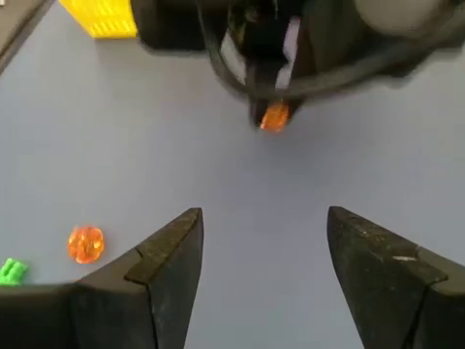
Question: Please say distance from gripper finger tip until the yellow slotted plastic bin @ (104, 15).
A) 1.4 in
B) 2.7 in
C) 10.4 in
D) 5.3 in
Answer: C

